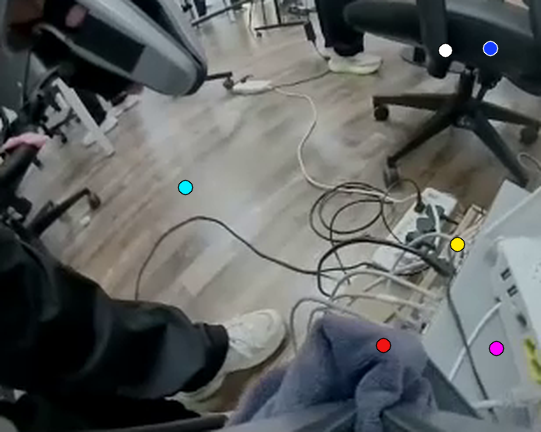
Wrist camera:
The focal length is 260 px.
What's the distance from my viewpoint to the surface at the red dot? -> Around 8.9 centimeters
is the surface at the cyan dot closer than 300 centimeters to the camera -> Yep
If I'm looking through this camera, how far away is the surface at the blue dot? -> Around 38.9 centimeters
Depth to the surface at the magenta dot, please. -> Around 11.4 centimeters
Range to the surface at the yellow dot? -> Around 21.2 centimeters
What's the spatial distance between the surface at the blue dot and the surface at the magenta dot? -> Around 59.6 centimeters
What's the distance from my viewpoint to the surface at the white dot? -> Around 44.4 centimeters
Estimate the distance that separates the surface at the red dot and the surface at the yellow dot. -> Around 18.5 centimeters
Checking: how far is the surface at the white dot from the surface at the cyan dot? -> Around 93.6 centimeters
